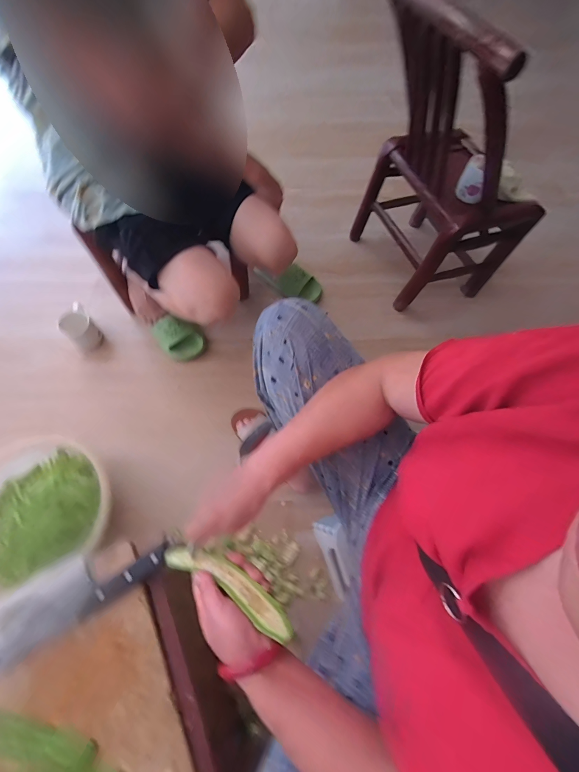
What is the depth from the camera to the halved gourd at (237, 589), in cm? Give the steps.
Edge pixels: (170, 548), (293, 636)
Physical size across the view ≈ 18.3 cm
Size in pixels = sqrt((293 - 170)^2 + (636 - 548)^2) = 151 px
Focal length ≈ 320 px
Depth = focal length * physical size / size in pixels = 320 * 18.3 / 151 = 38.8 cm
